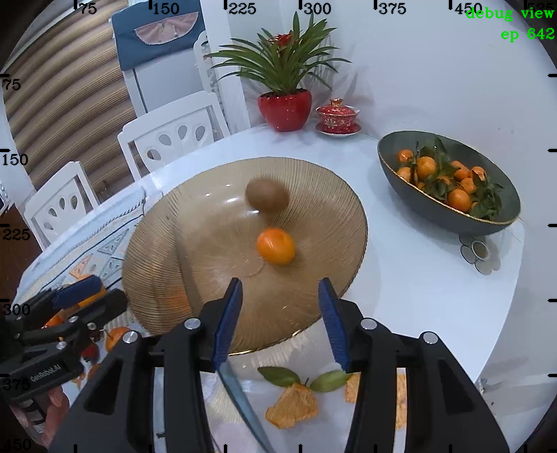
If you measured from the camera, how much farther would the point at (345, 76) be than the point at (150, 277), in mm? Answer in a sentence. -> The point at (345, 76) is farther from the camera than the point at (150, 277) by 235 mm.
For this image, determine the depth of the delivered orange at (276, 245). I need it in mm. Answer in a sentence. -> As far as I can tell, the delivered orange at (276, 245) is 235 mm from the camera.
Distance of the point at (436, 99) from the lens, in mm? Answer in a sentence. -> Seen from the camera, the point at (436, 99) lies at a depth of 289 mm.
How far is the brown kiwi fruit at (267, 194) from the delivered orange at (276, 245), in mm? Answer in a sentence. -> distance from the brown kiwi fruit at (267, 194) to the delivered orange at (276, 245) is roughly 84 mm
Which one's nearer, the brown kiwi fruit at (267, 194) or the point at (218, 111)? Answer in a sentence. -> Out of the brown kiwi fruit at (267, 194) and the point at (218, 111), closest to the camera is the brown kiwi fruit at (267, 194).
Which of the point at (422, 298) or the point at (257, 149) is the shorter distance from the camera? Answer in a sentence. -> From the camera's viewpoint, the closer of the point at (422, 298) and the point at (257, 149) is the point at (422, 298).
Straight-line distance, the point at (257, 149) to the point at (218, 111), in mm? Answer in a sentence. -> Measured point to point, the point at (257, 149) and the point at (218, 111) are 291 mm apart.
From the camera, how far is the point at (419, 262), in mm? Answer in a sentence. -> The point at (419, 262) has a depth from the camera of 226 mm.
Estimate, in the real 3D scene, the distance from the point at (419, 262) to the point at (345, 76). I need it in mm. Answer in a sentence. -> A string stretched from the point at (419, 262) to the point at (345, 76) would measure 506 mm.
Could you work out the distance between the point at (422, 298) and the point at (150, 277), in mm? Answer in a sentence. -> The distance from the point at (422, 298) to the point at (150, 277) is 312 mm.
